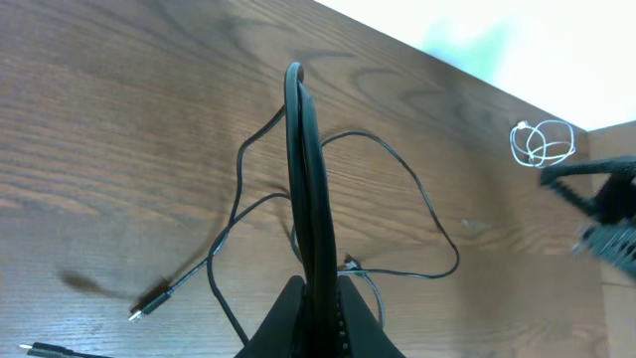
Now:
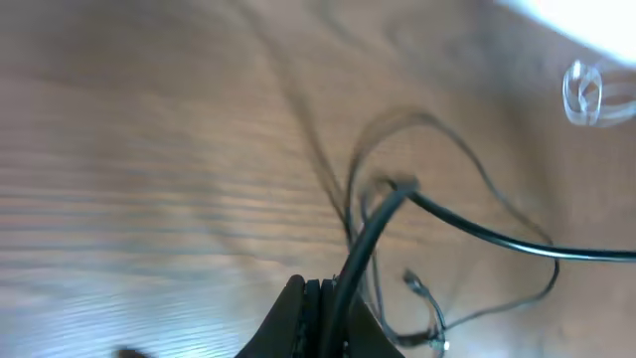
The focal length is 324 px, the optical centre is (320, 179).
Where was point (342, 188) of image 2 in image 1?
hidden
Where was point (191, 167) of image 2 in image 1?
[196, 147]
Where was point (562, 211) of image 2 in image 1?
[511, 239]
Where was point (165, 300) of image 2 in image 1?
[164, 234]
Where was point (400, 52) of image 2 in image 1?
[361, 92]
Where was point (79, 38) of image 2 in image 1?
[139, 59]
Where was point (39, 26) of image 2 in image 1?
[118, 50]
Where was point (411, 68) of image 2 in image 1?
[369, 104]
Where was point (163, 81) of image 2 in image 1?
[186, 90]
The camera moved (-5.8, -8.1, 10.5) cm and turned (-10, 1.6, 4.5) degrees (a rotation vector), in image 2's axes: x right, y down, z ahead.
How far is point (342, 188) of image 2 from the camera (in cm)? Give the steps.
Match in image 1: hidden, so can't triangulate
Estimated depth ≈ 33.1 cm
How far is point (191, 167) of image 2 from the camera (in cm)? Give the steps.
Match in image 1: (196, 147)
Lens distortion: small
With the camera's turn undone = (196, 147) rotated by (10, -1.6, -4.5) degrees = (177, 98)
Parallax in y = 98 - 167 = -69 px
Pixels from centre = 98 - 179 = -81 px
Depth = (focal length × move down - pixels from centre × move ahead) / parallax = (324 × (-8.1) - (-81) × 10.5) / (-69) = (-2624.4 - (-850.5)) / (-69) = -1773.9 / (-69) = 25.7 cm
